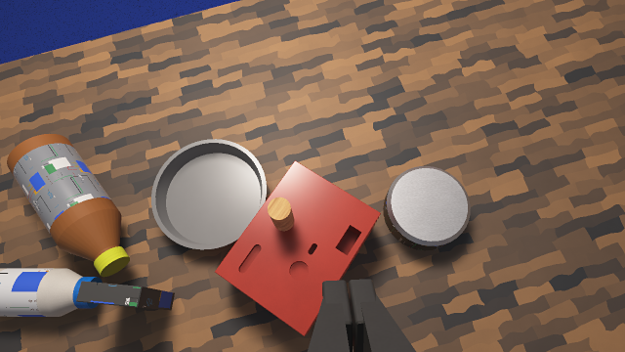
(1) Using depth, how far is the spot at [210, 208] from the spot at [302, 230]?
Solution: ~12.4 centimetres.
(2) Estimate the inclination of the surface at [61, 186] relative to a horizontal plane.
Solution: ~16 deg.
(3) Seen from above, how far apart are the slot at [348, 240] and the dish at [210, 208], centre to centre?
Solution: ~15.7 centimetres.
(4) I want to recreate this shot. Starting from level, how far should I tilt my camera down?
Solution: ~70 deg.
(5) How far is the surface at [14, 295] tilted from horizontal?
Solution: ~12 deg.
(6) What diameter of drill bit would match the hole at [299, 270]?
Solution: ~1.7 centimetres.
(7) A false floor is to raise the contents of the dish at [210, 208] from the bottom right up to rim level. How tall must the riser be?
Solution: ~1.9 centimetres.
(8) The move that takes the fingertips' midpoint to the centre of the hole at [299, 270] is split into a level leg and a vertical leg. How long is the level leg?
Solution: ~4.8 centimetres.
